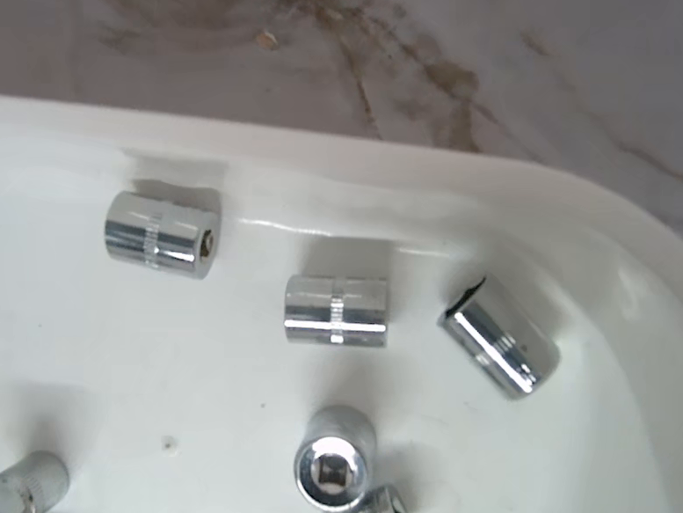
Input: Across, is the chrome socket at (487, 321) bigger than 1.4 in?
Output: No.
Input: Actual length of the chrome socket at (487, 321), please. Use inches.
Output: 1.0
Input: i need the depth for the chrome socket at (487, 321)
Use inches.
Output: 5.4
